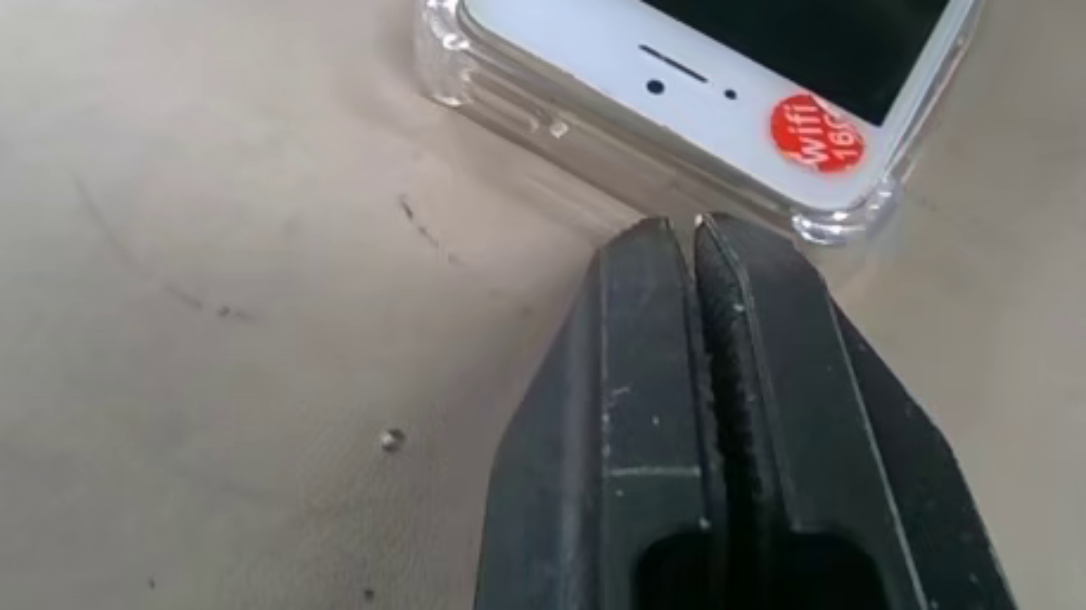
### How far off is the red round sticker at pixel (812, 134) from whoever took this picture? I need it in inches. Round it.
Roughly 4 inches from the viewpoint.

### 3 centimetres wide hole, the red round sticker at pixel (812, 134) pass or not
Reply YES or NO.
YES

